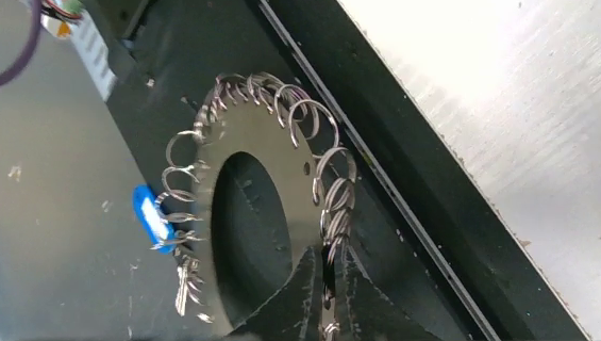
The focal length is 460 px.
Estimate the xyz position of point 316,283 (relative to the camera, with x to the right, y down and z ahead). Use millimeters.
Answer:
(4, 26, 106)

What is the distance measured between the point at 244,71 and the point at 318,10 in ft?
0.16

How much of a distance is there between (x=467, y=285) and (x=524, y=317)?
0.02 m

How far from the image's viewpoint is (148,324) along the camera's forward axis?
310 mm

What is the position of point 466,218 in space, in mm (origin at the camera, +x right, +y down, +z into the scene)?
(63, 18, 170)

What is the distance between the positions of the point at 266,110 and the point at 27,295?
35.6cm

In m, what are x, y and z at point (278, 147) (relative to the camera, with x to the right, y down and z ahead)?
(-0.009, -0.009, 0.197)

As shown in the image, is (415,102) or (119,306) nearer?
(415,102)

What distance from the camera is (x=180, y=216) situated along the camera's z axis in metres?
0.27

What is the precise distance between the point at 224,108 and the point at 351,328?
0.17 m

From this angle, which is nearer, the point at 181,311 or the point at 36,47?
the point at 181,311

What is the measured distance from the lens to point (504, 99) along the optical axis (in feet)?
0.51

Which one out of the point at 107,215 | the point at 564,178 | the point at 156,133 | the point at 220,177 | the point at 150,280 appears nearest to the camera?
the point at 564,178

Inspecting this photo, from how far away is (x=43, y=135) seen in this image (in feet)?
1.23

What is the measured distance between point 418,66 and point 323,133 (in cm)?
4.6

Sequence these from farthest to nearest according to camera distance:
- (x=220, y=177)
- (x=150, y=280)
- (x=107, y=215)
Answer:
(x=107, y=215)
(x=150, y=280)
(x=220, y=177)

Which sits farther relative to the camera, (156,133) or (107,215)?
(107,215)

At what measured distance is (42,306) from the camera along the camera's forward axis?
41.1 centimetres

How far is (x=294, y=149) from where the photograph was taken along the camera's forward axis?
0.614 ft

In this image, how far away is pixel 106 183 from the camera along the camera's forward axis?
322mm

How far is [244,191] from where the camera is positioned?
239mm

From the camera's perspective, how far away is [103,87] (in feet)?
1.03

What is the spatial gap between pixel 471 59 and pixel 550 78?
0.03 m
